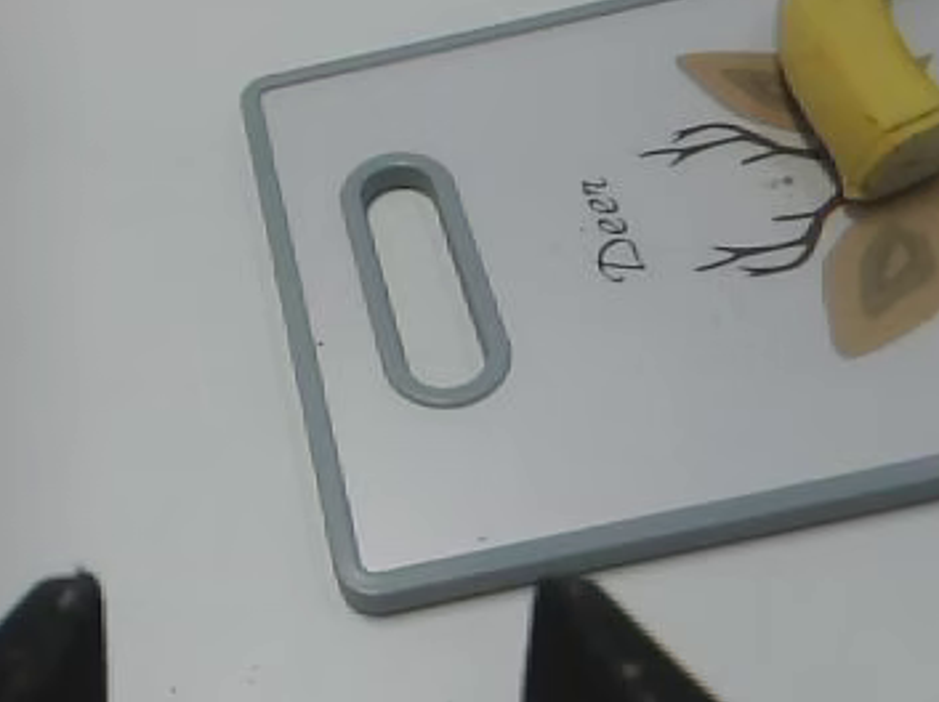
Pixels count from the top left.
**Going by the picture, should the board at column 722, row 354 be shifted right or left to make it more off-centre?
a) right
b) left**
a

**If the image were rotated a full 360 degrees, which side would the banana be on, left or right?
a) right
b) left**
a

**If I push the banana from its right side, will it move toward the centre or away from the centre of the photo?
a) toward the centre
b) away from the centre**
a

